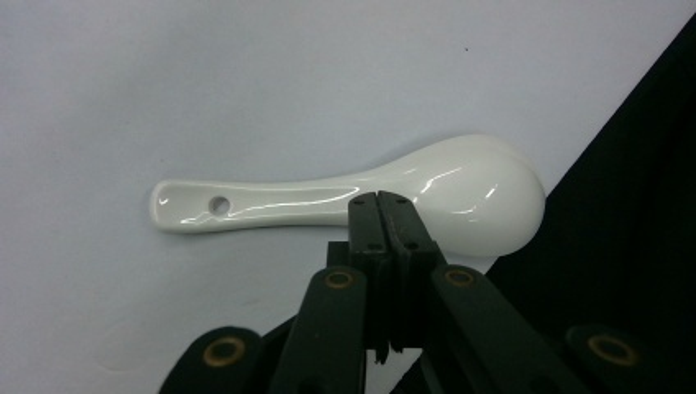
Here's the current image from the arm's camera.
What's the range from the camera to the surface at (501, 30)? Roughly 14 cm
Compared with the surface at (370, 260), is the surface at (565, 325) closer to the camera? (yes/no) No
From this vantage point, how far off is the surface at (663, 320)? Roughly 13 cm
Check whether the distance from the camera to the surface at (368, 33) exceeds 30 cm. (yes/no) No
